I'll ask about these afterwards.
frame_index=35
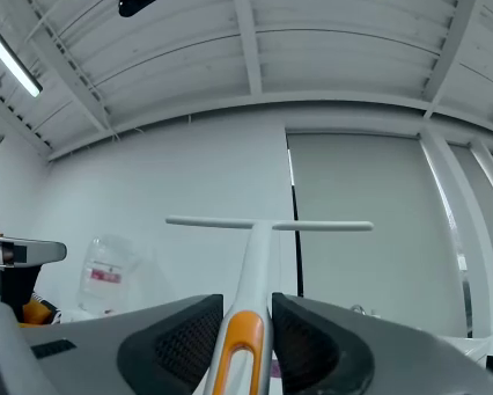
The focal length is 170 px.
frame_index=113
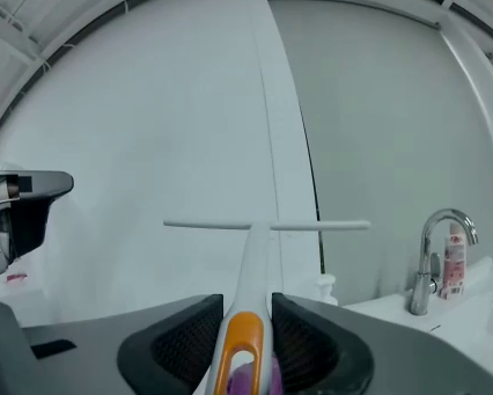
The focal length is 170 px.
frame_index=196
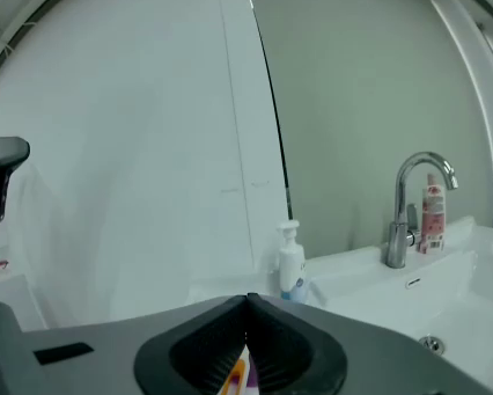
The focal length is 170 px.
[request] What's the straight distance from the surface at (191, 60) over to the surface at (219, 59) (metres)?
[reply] 0.08
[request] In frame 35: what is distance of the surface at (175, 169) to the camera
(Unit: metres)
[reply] 1.37
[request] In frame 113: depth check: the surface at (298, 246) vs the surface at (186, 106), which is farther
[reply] surface at (186, 106)
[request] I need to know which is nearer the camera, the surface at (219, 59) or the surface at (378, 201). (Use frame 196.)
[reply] surface at (219, 59)
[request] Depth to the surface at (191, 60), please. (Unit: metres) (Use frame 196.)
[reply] 0.40
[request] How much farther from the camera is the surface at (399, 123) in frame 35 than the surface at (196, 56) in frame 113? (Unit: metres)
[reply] 0.84
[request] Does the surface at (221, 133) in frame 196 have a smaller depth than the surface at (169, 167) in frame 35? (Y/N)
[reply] Y
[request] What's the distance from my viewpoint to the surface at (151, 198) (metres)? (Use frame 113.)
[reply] 0.46
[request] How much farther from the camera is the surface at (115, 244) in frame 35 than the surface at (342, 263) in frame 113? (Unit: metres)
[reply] 0.36
